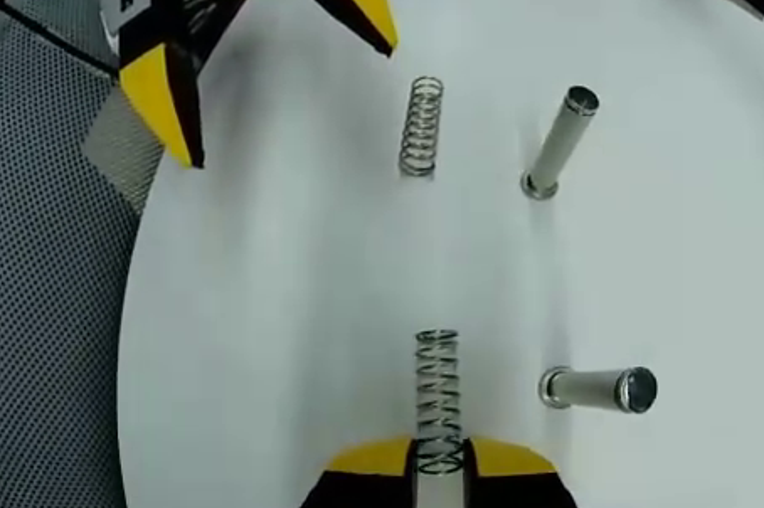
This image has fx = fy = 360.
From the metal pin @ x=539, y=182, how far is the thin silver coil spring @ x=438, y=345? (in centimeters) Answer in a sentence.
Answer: A string stretched from the metal pin @ x=539, y=182 to the thin silver coil spring @ x=438, y=345 would measure 8.0 centimetres.
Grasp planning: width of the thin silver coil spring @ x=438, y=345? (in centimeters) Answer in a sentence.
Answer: From the image, the width of the thin silver coil spring @ x=438, y=345 is estimated at 1.6 centimetres.
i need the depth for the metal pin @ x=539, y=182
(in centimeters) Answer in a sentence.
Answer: By my estimate, the metal pin @ x=539, y=182 is 14.3 centimetres from the camera.
